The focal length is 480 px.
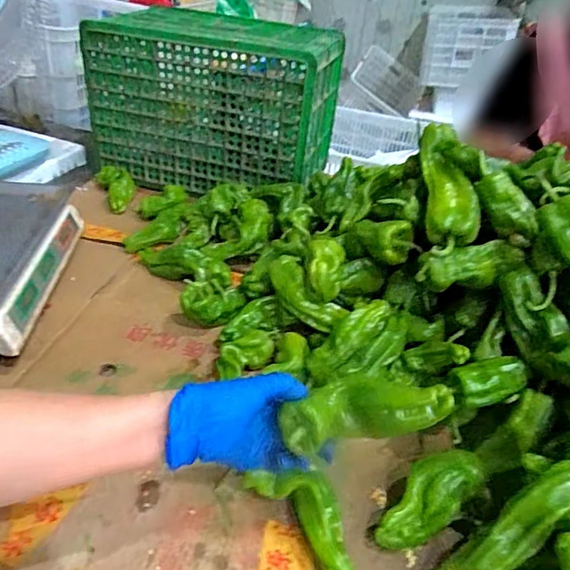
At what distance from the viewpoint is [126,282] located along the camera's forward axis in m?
0.782

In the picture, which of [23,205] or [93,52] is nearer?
[23,205]

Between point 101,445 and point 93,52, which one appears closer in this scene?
point 101,445

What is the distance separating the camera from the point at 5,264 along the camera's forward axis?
61.8cm

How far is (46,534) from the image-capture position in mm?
449

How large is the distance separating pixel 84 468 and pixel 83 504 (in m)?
0.149

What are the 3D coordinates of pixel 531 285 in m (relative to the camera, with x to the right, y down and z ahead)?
(0.279, 0.000, 0.560)

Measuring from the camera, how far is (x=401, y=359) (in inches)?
23.71

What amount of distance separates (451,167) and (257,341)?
0.352 metres

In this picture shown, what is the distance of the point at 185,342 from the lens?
27.05 inches

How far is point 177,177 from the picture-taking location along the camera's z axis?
107.0cm

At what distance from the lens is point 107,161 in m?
1.090

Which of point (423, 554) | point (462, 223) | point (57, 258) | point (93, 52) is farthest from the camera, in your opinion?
point (93, 52)

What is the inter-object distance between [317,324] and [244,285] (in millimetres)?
133

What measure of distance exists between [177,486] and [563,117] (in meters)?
1.124

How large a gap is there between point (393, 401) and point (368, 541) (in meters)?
0.191

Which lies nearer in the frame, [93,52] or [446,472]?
[446,472]

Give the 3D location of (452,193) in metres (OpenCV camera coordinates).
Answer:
(0.213, -0.118, 0.620)

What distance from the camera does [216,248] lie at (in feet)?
2.750

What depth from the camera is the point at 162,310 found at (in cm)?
73.0

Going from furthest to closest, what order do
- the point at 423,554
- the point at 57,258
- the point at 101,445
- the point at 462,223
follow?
the point at 57,258, the point at 462,223, the point at 423,554, the point at 101,445

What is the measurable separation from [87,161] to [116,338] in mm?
700

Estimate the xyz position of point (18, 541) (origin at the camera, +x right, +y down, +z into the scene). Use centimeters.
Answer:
(-24.9, 24.0, 44.0)
